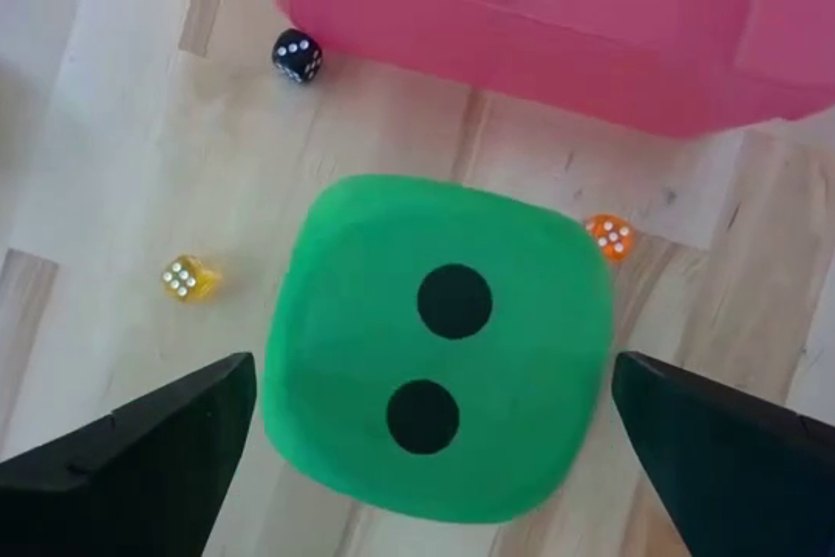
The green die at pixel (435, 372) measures 7.3 cm across.
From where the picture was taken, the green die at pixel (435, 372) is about 10.9 cm away.
